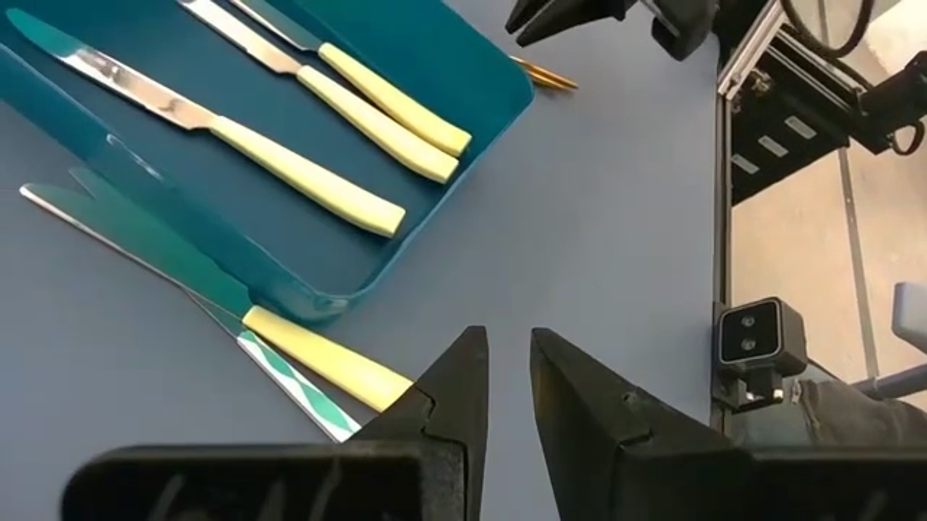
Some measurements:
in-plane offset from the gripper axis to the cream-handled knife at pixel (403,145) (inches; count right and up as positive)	(-1.9, 1.1)
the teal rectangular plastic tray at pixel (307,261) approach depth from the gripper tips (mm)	129
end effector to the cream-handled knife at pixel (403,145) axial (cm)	19.0
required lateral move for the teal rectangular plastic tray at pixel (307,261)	left
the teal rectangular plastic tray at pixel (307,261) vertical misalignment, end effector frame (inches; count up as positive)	-1.0
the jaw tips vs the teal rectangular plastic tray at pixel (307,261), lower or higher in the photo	lower
